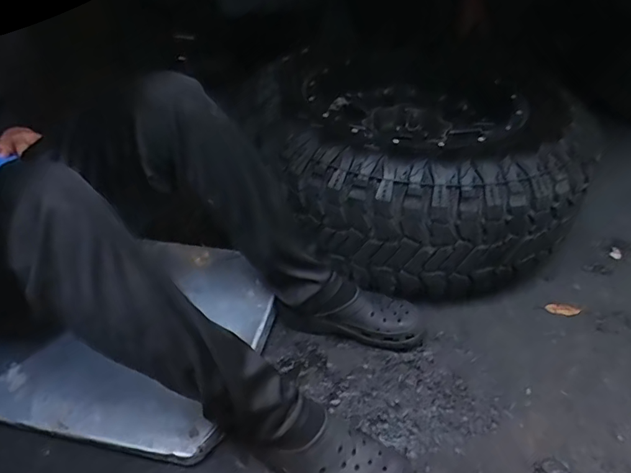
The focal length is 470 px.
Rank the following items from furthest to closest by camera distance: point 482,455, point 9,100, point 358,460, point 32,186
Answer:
point 9,100 → point 482,455 → point 358,460 → point 32,186

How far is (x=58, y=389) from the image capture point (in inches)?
28.11

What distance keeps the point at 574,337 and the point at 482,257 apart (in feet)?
0.788

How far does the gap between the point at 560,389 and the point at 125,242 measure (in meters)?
0.716

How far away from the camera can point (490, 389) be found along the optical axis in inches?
30.42

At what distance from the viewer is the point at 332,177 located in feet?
2.525

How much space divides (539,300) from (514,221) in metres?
0.245

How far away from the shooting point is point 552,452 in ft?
2.298

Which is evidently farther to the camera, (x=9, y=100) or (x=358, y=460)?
(x=9, y=100)

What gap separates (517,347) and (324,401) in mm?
357

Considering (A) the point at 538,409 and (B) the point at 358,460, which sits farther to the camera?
(A) the point at 538,409

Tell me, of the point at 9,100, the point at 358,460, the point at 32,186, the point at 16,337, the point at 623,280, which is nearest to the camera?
the point at 32,186

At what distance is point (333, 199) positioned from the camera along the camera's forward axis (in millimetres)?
773

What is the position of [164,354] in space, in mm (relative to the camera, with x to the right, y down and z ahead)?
(-170, 133, 522)

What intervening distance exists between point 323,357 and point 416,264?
229mm

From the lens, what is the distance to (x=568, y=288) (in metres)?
0.939

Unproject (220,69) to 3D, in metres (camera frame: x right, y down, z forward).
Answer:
(-0.360, -0.633, 1.758)

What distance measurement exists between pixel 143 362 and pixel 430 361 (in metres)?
0.495

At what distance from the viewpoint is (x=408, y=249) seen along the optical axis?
30.97 inches

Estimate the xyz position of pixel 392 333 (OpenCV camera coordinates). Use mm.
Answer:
(134, 169, 810)

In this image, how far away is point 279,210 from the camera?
0.731m

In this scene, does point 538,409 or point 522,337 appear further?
point 522,337

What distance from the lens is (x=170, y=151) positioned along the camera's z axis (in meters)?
0.663
